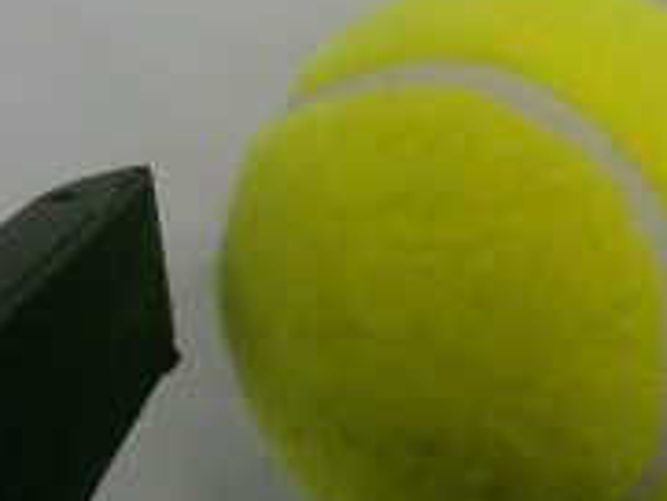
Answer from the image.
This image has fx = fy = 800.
Query: Of pixel column 123, row 377 and pixel column 503, row 458, which lies nearer to the camera?
Result: pixel column 503, row 458
Query: Can you see whether the fuzzy round tennis ball seen at column 525, row 278 or pixel column 211, row 197 is farther from the camera?
Result: Pixel column 211, row 197 sits farther back.
Query: When you look at this picture and think about how far things are from the camera, which would you say is nearer, pixel column 351, row 307 or pixel column 200, row 230?
Result: The closer one is pixel column 351, row 307.
Query: Estimate the camera's range to pixel column 281, row 370.
Result: Close to 0.079 meters.
